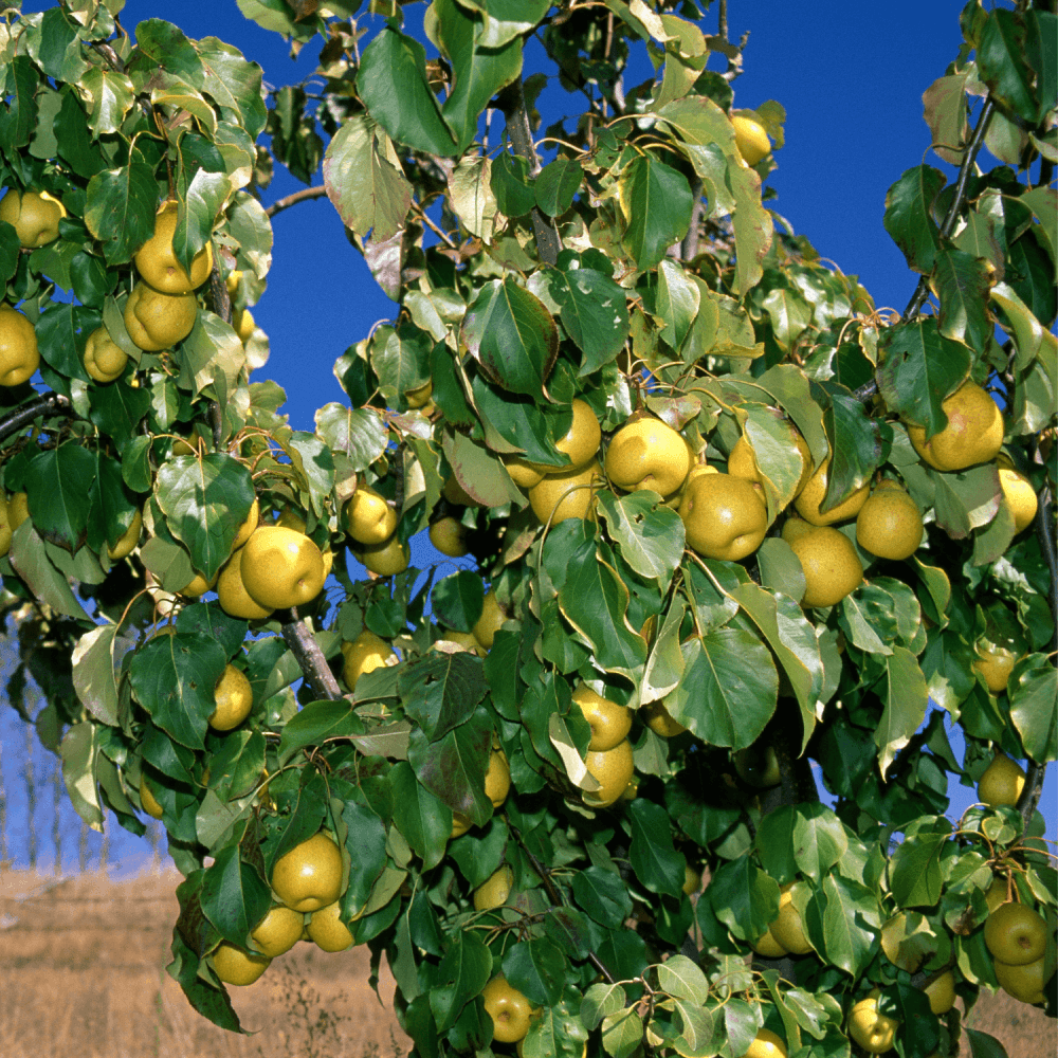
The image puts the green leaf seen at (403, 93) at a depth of 106.2 centimetres.
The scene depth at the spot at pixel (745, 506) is 117.7 centimetres.
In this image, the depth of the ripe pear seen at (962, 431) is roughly 124.0 centimetres.
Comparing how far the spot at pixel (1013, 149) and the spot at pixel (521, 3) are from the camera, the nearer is the spot at pixel (521, 3).
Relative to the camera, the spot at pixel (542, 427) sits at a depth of 114.9 centimetres.
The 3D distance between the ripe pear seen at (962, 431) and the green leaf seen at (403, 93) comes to 54.1 centimetres.
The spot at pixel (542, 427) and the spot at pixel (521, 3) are 32.4 centimetres apart.
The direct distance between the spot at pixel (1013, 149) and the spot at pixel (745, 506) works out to 37.5 centimetres.
